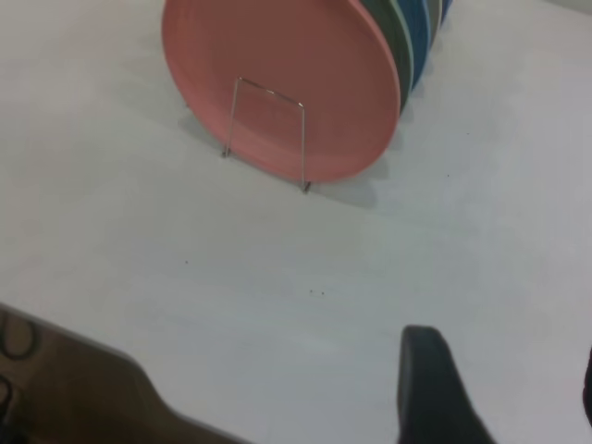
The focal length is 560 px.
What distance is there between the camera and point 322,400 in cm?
41.8

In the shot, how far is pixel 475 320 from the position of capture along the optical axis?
1.511 ft

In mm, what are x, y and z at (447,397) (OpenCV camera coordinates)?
(26, 29, 95)

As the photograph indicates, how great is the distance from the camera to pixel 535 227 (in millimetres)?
511

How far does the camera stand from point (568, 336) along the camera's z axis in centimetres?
46.0

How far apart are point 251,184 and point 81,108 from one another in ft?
0.60

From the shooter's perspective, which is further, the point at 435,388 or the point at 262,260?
the point at 262,260

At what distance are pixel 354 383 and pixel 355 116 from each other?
0.21 m

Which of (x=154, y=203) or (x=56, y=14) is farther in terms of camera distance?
(x=56, y=14)

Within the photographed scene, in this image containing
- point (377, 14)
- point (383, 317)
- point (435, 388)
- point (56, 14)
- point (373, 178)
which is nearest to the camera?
point (435, 388)

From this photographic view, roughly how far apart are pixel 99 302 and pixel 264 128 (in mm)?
207

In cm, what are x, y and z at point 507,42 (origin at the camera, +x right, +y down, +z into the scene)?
(24.2, -20.7, 63.6)

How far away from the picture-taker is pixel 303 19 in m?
0.42

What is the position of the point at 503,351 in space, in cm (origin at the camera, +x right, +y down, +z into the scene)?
(16.8, 9.8, 44.9)

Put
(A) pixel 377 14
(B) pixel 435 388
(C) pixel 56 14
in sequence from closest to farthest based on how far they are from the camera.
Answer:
(B) pixel 435 388 → (A) pixel 377 14 → (C) pixel 56 14

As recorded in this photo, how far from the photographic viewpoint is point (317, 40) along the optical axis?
425 millimetres

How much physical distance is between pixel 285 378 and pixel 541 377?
7.83 inches

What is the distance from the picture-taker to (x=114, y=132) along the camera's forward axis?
53.0 cm

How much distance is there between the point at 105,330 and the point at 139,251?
0.07 meters

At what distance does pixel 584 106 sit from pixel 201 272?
43.3 centimetres

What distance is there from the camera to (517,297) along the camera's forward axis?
474 mm

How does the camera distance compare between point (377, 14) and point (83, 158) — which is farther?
point (83, 158)

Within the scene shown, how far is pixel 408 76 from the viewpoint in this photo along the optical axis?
41.9 cm
